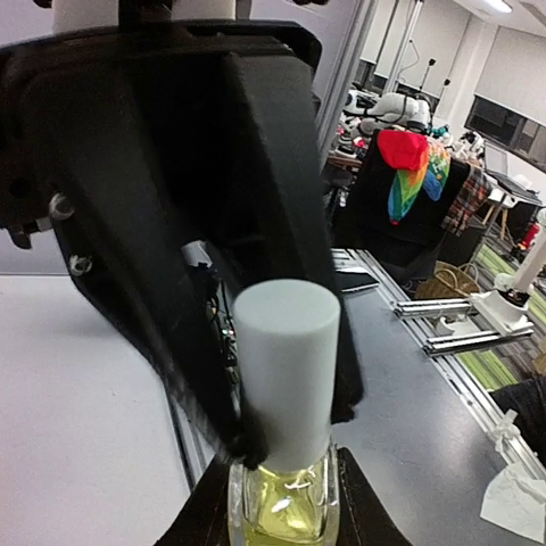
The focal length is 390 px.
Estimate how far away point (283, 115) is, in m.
0.08
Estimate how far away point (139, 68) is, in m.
0.07
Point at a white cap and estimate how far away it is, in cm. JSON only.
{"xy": [287, 319], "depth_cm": 5.6}
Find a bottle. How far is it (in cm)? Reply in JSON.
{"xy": [284, 501], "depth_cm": 6.6}
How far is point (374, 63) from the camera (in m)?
3.90
